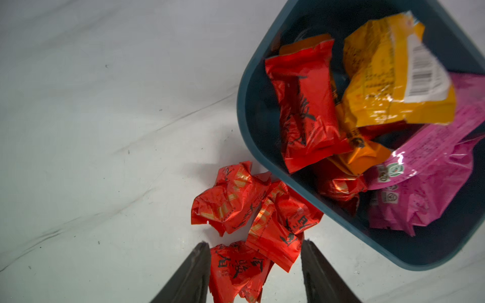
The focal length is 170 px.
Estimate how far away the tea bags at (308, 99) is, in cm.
12.5
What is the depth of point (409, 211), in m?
0.16
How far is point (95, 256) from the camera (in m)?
0.18
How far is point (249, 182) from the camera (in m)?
0.15
